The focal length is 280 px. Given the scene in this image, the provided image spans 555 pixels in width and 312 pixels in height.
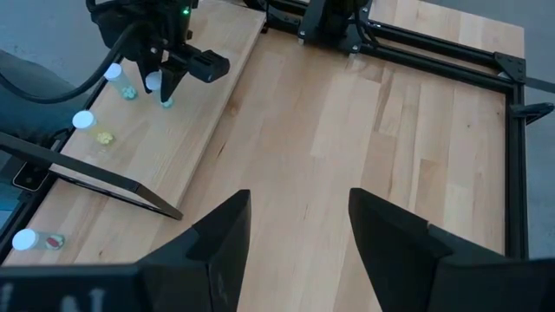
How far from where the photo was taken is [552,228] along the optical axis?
1.272 metres

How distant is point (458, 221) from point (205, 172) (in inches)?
16.57

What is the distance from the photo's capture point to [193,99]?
0.462 m

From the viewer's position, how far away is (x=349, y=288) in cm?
41.1

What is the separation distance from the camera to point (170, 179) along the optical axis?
0.411 meters

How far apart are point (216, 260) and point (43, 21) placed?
2114mm

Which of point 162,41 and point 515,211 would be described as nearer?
point 162,41

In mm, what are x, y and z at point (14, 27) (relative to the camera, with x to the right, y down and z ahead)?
(-1437, -699, 1529)

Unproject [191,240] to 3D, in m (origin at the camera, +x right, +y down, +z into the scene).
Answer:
(-0.020, 0.020, 0.066)

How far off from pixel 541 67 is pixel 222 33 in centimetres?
201.7

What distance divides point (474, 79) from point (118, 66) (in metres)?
0.633

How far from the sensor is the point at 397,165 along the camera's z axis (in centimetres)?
48.4

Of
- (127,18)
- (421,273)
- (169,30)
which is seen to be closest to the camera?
(421,273)

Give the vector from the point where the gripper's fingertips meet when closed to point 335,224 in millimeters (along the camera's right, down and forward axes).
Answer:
(81, 90, 335)

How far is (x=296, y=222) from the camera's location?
442 millimetres

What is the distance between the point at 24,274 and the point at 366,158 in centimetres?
49.0

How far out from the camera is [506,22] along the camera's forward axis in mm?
1745

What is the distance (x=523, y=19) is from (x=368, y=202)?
2430 mm

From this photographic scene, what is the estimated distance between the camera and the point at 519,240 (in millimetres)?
429

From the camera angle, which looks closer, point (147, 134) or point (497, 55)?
point (147, 134)

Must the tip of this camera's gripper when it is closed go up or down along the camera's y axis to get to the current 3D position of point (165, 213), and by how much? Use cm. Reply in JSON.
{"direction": "down", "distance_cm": 6.8}

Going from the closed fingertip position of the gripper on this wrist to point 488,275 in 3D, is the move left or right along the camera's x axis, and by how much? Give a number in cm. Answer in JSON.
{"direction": "right", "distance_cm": 2.6}

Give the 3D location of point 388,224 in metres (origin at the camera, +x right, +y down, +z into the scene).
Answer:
(0.032, 0.020, 0.080)

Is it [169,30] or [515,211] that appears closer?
[169,30]

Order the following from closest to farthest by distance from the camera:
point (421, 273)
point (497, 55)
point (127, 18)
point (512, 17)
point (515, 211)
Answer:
point (421, 273) → point (127, 18) → point (515, 211) → point (497, 55) → point (512, 17)

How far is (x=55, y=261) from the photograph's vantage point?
0.405m

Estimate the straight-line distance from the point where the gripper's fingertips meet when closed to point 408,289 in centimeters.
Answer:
4.7
